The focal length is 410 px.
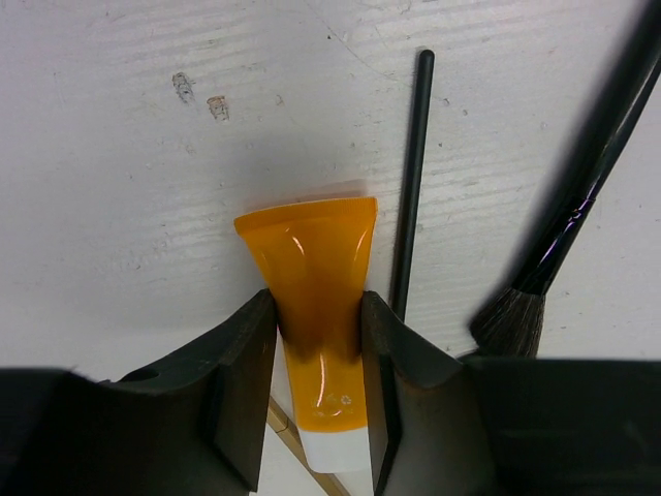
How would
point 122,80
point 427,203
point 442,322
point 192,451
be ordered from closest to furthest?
point 192,451
point 122,80
point 427,203
point 442,322

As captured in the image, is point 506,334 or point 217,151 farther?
point 506,334

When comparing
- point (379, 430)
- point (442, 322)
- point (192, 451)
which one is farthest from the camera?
point (442, 322)

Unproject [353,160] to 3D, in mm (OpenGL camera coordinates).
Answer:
(7, 30, -129)

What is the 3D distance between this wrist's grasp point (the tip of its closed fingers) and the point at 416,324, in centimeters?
4.3

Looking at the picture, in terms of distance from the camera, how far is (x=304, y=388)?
14.7cm

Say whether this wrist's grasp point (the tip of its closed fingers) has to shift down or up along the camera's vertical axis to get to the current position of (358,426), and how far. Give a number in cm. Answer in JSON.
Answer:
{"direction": "down", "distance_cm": 4.9}

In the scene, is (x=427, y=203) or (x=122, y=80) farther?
(x=427, y=203)

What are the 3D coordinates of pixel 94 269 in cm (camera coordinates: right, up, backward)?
(-8.3, -0.5, -13.9)

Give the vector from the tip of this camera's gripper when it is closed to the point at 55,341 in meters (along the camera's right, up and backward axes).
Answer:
(-0.099, -0.017, -0.002)

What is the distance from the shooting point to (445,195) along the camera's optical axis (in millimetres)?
137

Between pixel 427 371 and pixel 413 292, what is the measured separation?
0.270 ft

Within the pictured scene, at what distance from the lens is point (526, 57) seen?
0.390ft

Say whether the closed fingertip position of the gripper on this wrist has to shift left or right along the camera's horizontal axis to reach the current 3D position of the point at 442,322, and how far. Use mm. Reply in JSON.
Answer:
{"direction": "right", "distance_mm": 50}

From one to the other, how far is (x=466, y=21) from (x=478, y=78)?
16 mm

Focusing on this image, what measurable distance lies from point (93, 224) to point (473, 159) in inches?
4.98

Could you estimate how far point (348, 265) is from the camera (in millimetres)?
131

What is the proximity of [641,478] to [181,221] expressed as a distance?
13.0cm

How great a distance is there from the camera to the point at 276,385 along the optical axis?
171 millimetres

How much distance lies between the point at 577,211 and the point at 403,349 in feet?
0.292

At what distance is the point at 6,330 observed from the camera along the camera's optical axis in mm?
147

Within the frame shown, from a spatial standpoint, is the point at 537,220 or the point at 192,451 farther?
the point at 537,220

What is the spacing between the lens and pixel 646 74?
0.384ft

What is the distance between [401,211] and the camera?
13.8cm

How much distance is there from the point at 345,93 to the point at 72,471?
0.110 meters

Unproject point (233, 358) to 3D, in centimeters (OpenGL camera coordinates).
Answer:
(-2.1, -2.2, -8.4)

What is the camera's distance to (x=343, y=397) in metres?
0.147
